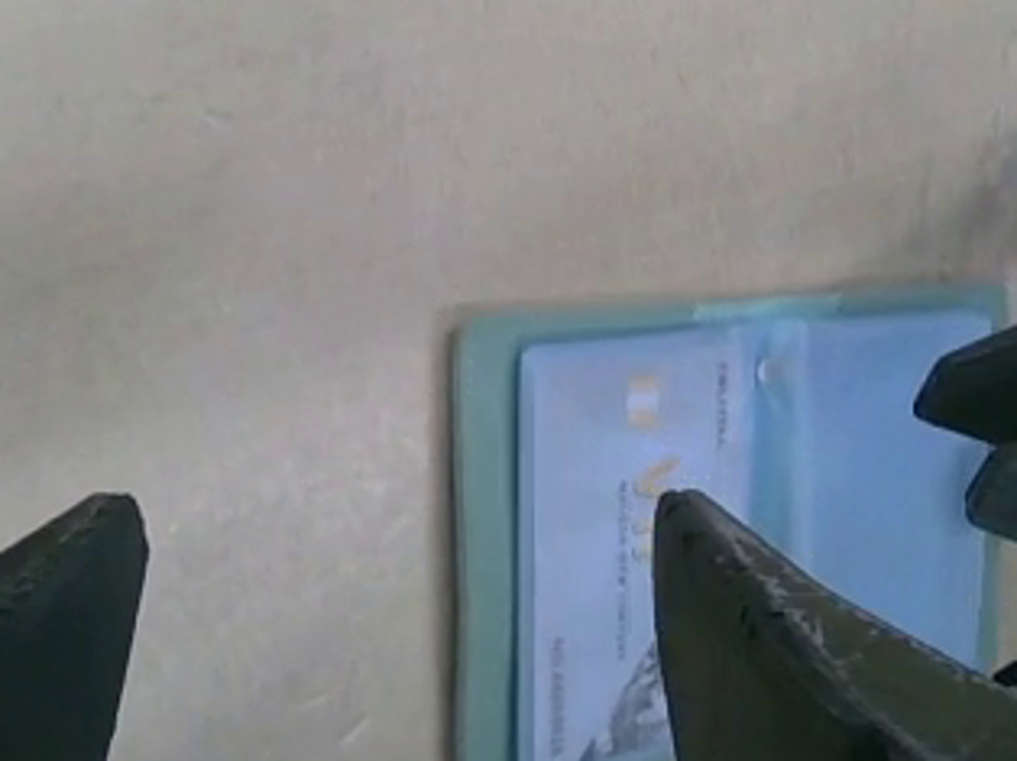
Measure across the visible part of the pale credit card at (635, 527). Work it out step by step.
Physical span ≈ 9.2 cm
Opposite edges: (633, 760), (637, 339)
Span in the image = √((637 - 633)² + (760 - 339)²) = 421 px
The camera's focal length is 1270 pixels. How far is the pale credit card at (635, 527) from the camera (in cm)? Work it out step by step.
Distance = focal length · physical span / span in the image = 1270 · 9.2 / 421 = 27.8 cm
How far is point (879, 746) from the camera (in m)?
0.07
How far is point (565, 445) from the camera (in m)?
0.26
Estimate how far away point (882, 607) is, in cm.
30.8
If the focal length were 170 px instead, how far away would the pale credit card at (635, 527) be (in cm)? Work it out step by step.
Distance = focal length · physical span / span in the image = 170 · 9.2 / 421 = 3.7 cm
